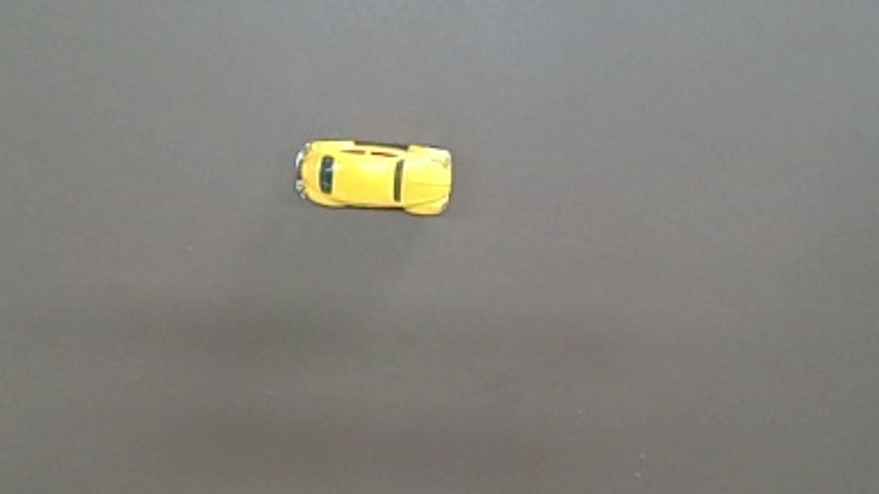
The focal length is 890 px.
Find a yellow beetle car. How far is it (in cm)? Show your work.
Location: (340, 174)
Endpoints: (298, 171), (450, 182)
Size in pixels = √((450 − 298)² + (182 − 171)²) = 152 px
True size ≈ 10.7 cm
Distance = focal length × true size ÷ size in pixels = 890 × 10.7 ÷ 152 = 62.7 cm
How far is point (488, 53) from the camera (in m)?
0.618
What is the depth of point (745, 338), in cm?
65.4
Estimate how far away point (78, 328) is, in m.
0.674
